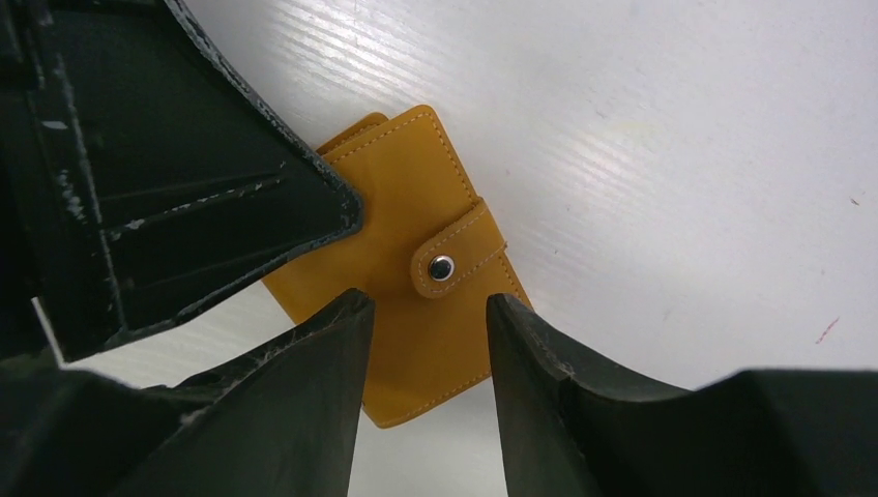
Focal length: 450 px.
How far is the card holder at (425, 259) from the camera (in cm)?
16.7
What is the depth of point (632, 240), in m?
0.195
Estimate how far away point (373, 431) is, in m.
0.200
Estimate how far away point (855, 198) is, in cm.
20.9
